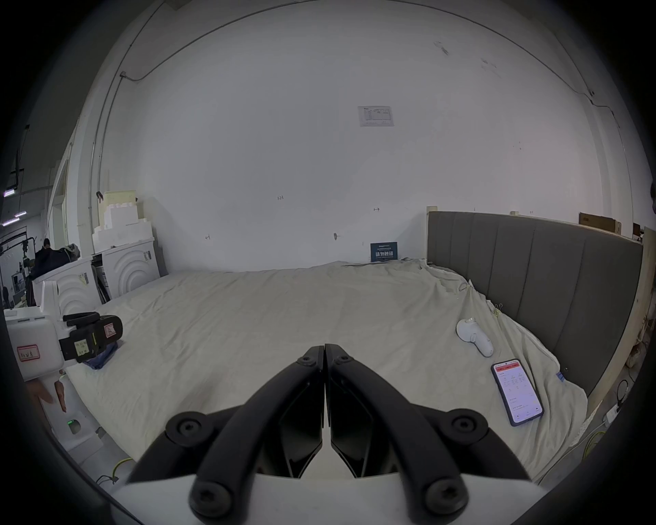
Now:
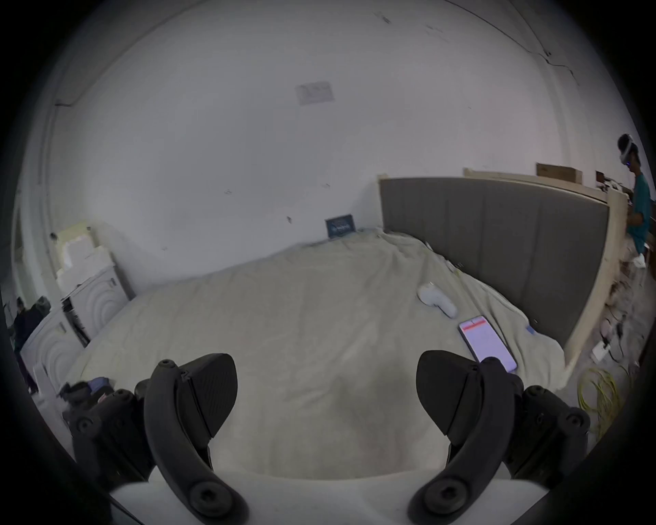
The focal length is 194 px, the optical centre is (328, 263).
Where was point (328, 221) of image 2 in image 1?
[373, 245]
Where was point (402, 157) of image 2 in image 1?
[454, 193]
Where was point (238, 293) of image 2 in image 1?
[272, 295]
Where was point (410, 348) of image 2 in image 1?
[441, 380]
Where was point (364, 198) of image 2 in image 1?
[412, 228]
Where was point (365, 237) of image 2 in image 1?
[408, 266]
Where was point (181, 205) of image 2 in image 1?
[232, 200]
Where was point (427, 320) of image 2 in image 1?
[461, 355]
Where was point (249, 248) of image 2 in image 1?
[291, 256]
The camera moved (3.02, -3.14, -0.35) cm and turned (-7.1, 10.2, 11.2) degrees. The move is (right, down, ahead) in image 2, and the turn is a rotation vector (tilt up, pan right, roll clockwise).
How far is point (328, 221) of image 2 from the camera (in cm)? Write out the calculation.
Same point in image 1: (373, 245)
Lens distortion: small
Without the rotation = (373, 245) rotated by (7.1, -10.2, -11.2) degrees = (332, 216)
Shift in y = 216 − 221 = -5 px, too small to triangulate
Estimated depth ≈ 123.0 cm
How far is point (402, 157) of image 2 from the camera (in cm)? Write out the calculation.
Same point in image 1: (454, 193)
Lens distortion: too large to triangulate
Estimated depth ≈ 113.0 cm
